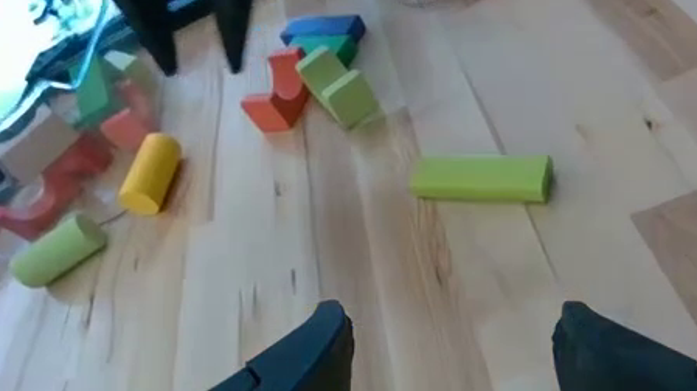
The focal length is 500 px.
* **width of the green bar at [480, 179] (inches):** 1.0
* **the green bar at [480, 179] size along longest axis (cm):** 7.8
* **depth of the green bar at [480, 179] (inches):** 10.6
